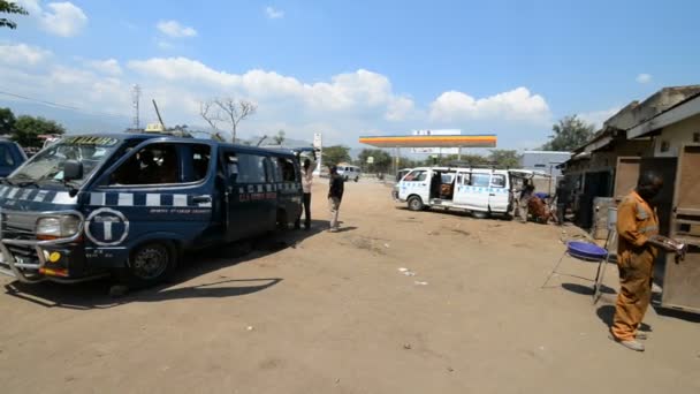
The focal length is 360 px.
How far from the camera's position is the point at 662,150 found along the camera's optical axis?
882 cm

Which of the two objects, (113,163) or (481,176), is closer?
(113,163)

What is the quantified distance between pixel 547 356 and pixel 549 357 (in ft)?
0.07

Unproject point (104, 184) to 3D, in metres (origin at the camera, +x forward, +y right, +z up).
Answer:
(4.06, -2.81, 0.14)

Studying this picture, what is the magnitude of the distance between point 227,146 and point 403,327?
12.7ft

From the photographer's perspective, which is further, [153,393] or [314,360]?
[314,360]

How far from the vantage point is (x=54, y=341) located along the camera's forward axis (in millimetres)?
3172

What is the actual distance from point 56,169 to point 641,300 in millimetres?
6630

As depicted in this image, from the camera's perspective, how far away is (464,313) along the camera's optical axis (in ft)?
13.9

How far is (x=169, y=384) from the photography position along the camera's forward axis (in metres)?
2.64

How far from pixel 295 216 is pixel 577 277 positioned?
19.0 feet

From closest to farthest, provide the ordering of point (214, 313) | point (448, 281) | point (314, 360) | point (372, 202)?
point (314, 360), point (214, 313), point (448, 281), point (372, 202)

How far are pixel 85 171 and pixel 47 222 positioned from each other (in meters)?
0.71

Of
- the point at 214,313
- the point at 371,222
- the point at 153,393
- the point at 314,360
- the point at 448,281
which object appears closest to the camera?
the point at 153,393

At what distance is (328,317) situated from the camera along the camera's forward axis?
3.95 metres

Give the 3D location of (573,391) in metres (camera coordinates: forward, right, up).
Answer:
(2.80, 1.77, -1.53)

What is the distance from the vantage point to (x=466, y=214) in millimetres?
14508

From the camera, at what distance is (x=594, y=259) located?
182 inches

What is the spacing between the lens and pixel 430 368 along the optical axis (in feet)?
9.98

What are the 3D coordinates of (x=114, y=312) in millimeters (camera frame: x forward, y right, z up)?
(3781, -2505, -1231)

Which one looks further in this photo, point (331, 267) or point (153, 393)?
point (331, 267)

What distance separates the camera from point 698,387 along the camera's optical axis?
116 inches

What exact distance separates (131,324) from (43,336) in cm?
69
